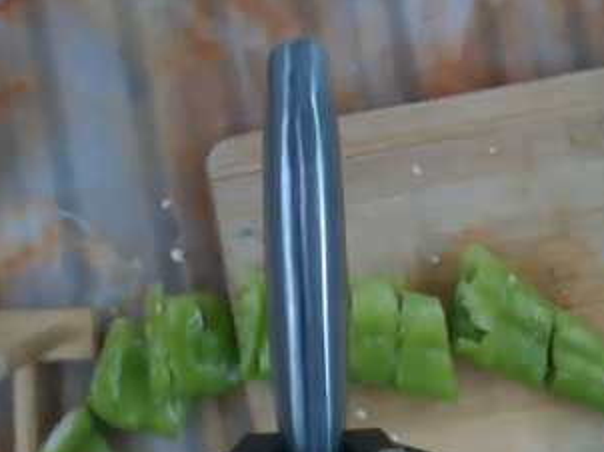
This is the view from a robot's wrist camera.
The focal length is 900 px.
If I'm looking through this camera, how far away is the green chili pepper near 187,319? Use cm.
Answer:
About 38.1 cm.
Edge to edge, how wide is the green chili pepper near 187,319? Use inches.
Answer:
1.4 in or so.
